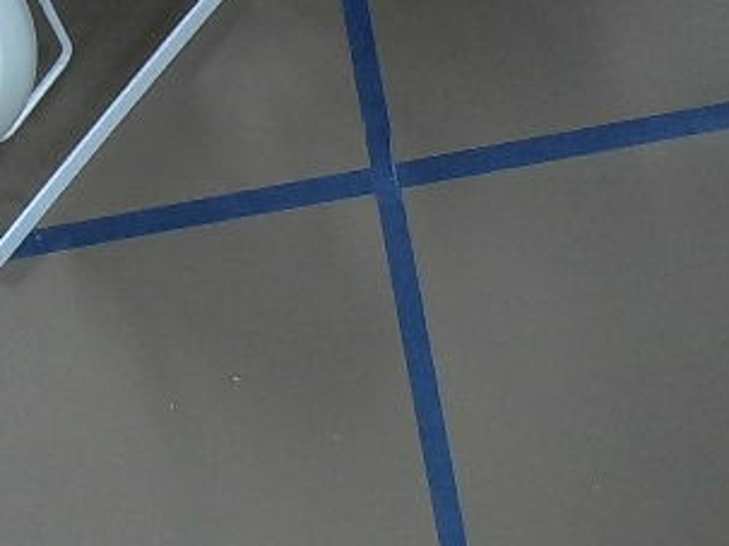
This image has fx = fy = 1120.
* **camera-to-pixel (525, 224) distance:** 41.9 cm
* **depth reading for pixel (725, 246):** 41.8 cm
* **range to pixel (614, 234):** 41.9 cm
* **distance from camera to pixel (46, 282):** 41.6 cm
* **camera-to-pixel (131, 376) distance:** 41.1 cm
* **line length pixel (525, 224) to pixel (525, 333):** 4.0 cm
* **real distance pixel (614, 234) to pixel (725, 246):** 4.0 cm
